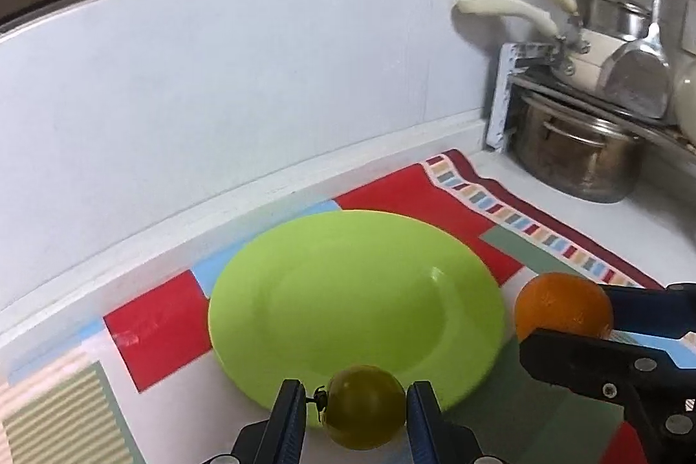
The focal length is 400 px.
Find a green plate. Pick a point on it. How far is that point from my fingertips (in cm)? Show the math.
Where the fingertips would meet: at (355, 394), depth ≈ 13.1 cm
Green plate: at (333, 291), depth ≈ 30.7 cm
Forward = object depth - fingertip depth = 30.7 - 13.1 = 17.6 cm
Right of the fingertips ≈ -1.8 cm
Down from the fingertips ≈ -3.4 cm
Total distance = √(forward² + right² + down²) = √(17.6² + (-1.8)² + (-3.4)²) = 18.0 cm
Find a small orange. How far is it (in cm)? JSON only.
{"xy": [581, 303], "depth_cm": 13.8}
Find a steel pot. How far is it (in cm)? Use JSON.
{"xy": [574, 151], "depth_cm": 40.5}
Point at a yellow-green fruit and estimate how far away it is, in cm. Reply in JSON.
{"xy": [365, 411], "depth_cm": 11.0}
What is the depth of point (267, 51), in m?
0.267
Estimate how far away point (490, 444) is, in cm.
22.2
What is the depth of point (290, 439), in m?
0.094
